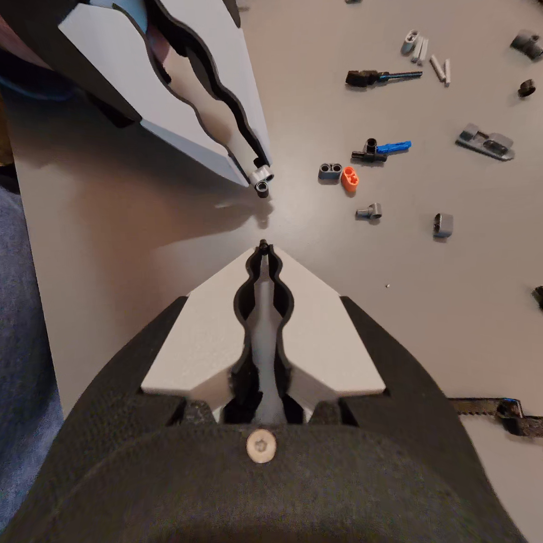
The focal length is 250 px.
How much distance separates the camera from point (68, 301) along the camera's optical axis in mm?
160

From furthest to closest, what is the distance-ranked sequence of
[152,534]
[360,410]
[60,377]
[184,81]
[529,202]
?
[184,81] > [529,202] > [60,377] > [360,410] > [152,534]

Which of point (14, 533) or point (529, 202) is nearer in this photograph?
point (14, 533)

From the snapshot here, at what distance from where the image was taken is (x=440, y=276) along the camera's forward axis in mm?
160

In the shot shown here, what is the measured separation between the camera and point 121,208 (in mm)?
179

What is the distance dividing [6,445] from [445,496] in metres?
0.192

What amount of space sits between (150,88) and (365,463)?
160 millimetres

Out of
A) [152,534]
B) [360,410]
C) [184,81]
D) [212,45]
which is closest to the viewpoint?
[152,534]

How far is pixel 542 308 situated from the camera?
0.152 meters

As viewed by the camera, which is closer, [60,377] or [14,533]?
[14,533]

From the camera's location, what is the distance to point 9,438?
0.127 m

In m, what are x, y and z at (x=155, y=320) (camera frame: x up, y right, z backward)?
(-0.016, -0.039, -0.082)

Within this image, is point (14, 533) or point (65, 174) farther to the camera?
point (65, 174)

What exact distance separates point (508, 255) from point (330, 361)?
0.164 metres

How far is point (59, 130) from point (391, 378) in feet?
0.921

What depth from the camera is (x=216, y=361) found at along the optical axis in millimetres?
70

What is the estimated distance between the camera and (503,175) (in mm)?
177

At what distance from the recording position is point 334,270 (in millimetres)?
163

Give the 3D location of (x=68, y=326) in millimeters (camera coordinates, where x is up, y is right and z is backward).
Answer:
(-35, -130, -156)

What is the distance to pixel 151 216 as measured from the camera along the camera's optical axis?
0.176 meters

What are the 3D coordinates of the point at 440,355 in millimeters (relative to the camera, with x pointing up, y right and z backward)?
(-49, 97, -147)

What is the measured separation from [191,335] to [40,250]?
0.169 metres

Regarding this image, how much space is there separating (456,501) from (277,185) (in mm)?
172
